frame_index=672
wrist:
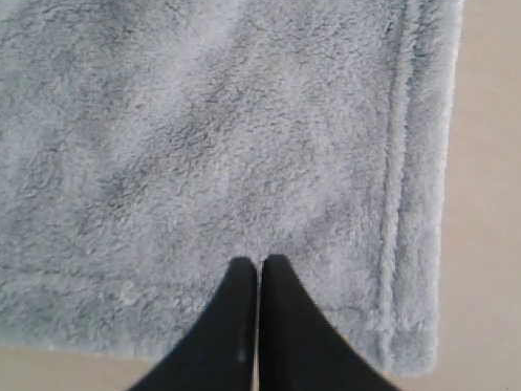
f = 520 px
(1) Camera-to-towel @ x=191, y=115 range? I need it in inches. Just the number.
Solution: 7.0
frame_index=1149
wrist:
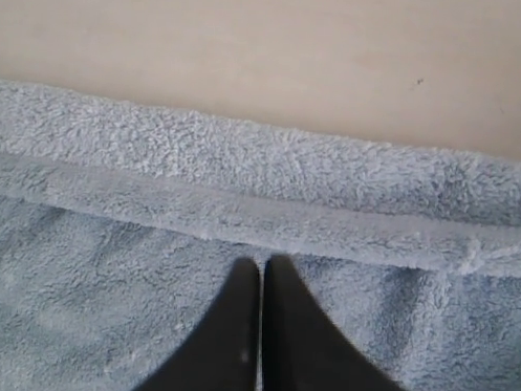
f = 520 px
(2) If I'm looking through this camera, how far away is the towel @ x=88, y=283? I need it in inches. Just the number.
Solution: 9.0
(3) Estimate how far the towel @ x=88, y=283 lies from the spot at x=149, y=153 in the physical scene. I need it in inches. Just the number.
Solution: 2.4
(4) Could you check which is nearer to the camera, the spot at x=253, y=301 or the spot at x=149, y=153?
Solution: spot at x=253, y=301
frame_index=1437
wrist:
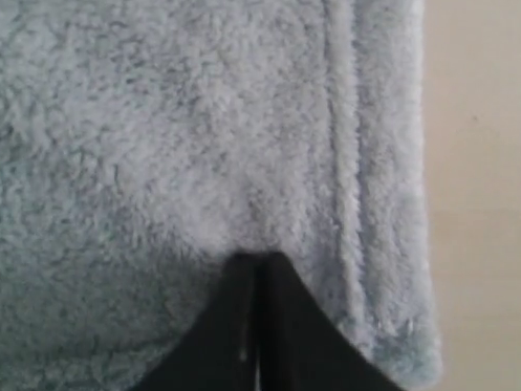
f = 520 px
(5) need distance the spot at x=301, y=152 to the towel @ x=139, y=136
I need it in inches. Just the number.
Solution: 1.4
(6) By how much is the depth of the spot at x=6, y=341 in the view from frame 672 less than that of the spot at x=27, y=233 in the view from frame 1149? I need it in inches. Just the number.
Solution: 2.7
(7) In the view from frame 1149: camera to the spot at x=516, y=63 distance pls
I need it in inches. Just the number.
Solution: 7.6
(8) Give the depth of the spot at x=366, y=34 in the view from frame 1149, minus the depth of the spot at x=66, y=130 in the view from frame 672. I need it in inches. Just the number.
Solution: 1.6
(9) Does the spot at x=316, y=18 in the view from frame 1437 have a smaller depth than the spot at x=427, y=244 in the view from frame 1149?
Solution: Yes.
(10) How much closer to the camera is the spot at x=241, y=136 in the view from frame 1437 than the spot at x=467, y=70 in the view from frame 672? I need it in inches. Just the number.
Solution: 3.1
